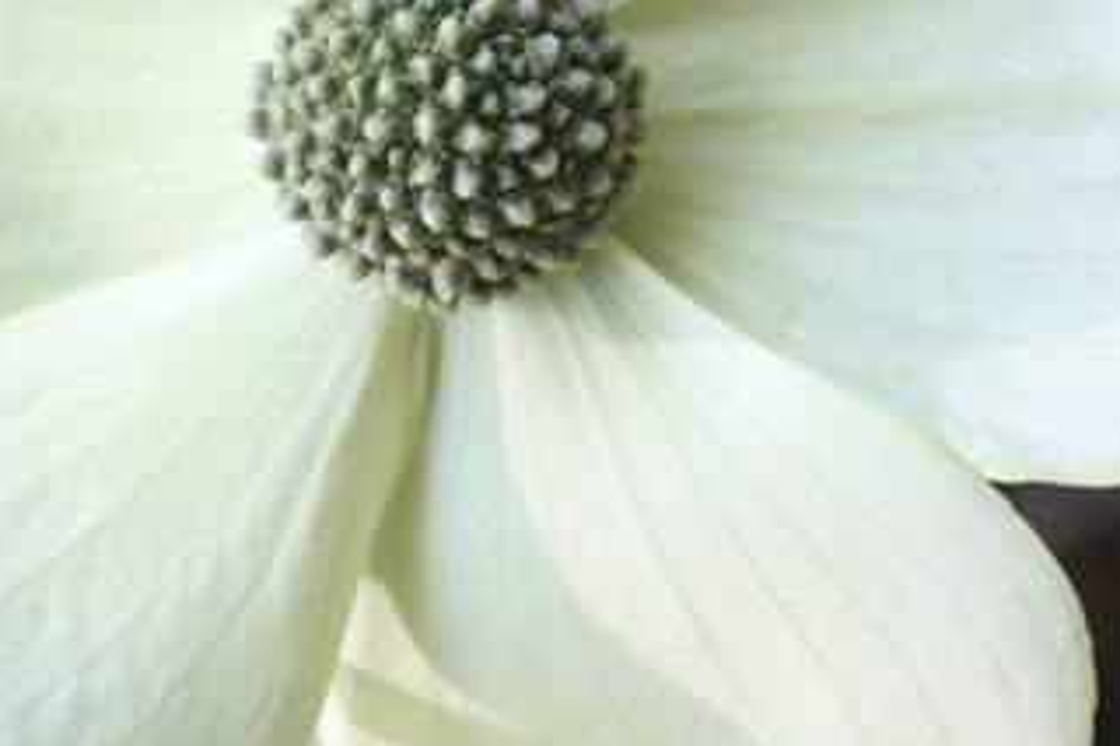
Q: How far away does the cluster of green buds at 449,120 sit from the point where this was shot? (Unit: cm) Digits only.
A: 17.1
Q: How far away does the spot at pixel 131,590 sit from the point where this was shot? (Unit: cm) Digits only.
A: 16.6
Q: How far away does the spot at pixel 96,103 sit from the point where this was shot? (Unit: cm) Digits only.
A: 17.4
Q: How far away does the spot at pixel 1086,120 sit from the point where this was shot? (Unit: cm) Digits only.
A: 16.8
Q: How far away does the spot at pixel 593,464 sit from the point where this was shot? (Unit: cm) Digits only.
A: 17.3
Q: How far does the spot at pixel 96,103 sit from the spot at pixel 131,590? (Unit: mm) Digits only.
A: 26
